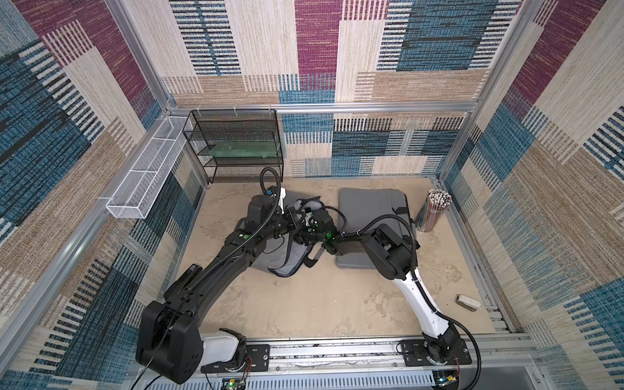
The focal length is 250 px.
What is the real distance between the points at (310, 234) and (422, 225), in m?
0.467
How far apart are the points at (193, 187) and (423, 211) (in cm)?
102.8
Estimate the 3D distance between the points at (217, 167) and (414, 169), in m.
0.974
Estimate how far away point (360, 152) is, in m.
1.163
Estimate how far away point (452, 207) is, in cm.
117.7
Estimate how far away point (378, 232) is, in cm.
69.3
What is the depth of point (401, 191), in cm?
114.6
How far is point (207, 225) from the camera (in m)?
1.071
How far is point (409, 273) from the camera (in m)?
0.638
